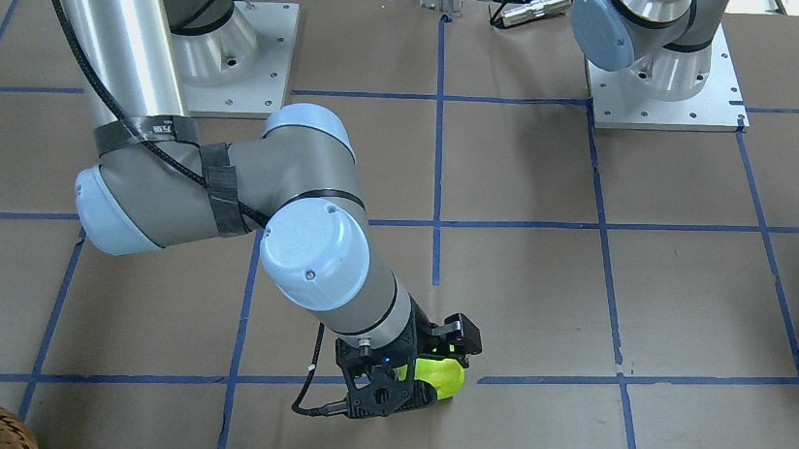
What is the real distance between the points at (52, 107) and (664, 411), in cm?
101.3
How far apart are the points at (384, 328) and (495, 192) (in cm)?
45.3
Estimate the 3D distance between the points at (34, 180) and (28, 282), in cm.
17.7
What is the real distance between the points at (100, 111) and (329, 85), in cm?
58.8
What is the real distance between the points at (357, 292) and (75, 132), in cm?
76.1
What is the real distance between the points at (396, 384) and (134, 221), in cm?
25.5
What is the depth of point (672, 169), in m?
1.04
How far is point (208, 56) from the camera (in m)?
1.03
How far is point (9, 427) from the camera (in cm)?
72.9
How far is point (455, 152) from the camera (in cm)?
103.5
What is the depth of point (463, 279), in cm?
93.2
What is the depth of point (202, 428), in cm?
80.5
